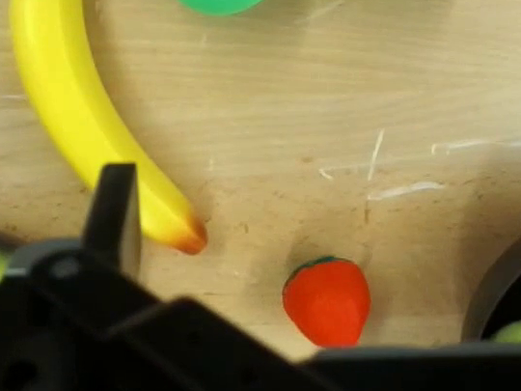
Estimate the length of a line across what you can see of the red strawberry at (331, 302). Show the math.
Real size: about 4.7 cm
Opposite edges: (282, 302), (370, 302)
Size in the image = 370 - 282 = 88 px
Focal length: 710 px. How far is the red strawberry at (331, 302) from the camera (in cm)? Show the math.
Depth = focal length * real size / size in the image = 710 * 4.7 / 88 = 37.9 cm
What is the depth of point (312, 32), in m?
0.375
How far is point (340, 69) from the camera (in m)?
0.378
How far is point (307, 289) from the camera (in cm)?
36.6
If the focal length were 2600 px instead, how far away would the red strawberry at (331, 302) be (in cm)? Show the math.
Depth = focal length * real size / size in the image = 2600 * 4.7 / 88 = 138.9 cm
